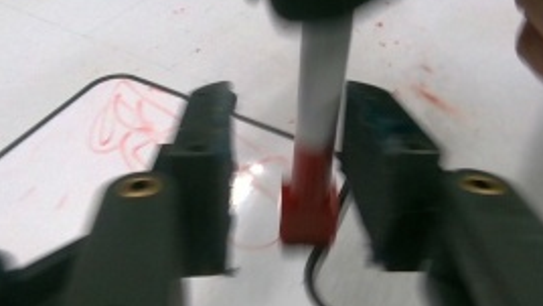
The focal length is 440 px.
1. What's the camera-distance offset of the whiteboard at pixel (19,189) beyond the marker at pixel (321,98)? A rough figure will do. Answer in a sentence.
Taking the marker at pixel (321,98) as the reference, the whiteboard at pixel (19,189) is farther away by 0.11 meters.
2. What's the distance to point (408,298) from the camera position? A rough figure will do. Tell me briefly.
In camera coordinates, point (408,298) has a depth of 0.18 meters.
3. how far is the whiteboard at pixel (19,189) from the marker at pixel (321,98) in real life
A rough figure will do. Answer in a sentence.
Between the marker at pixel (321,98) and the whiteboard at pixel (19,189), the distance is 0.17 meters.
